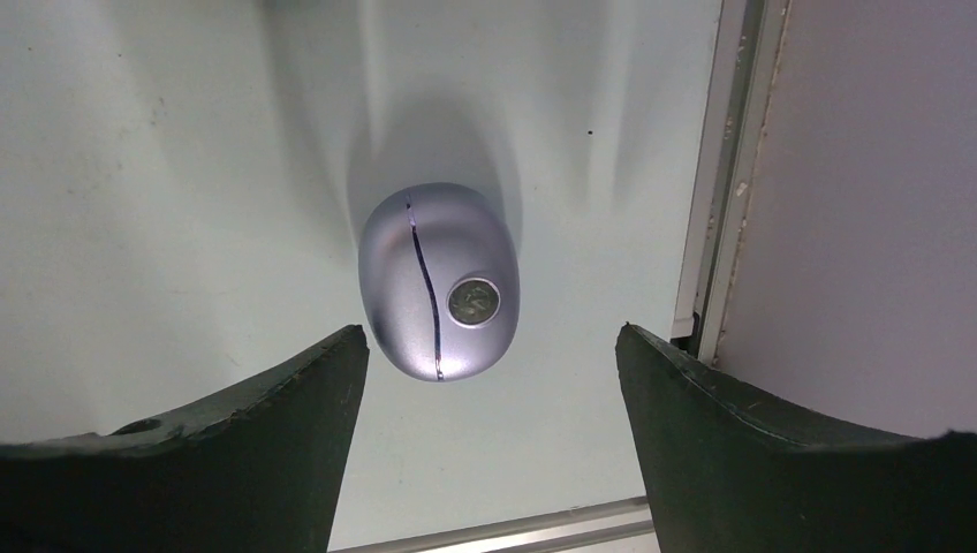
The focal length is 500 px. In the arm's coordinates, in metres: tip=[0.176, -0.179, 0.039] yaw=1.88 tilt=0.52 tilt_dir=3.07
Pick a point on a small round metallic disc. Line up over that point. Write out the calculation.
Small round metallic disc: pixel (472, 300)
Where the gripper would land: (490, 334)
Gap right in the picture ≈ -0.005 m
Gap up in the picture ≈ 0.012 m
Picture right, in the arm's axes = (cos(yaw), sin(yaw)) = (cos(1.88), sin(1.88)) = (-0.304, 0.953)
Picture up, in the arm's axes = (-sin(yaw), cos(yaw)) = (-0.953, -0.304)
Move = gap right × picture right + gap up × picture up = -0.005 × (-0.304, 0.953) + 0.012 × (-0.953, -0.304) = (-0.010, -0.008) m
Goal = tip + move = (0.176, -0.179) + (-0.010, -0.008) = (0.166, -0.187) m
Length of the move = √((-0.010)² + (-0.008)²) = 0.013 m
Lined up before moving (within 0.02 m)? 0.013 < 0.02, so yes
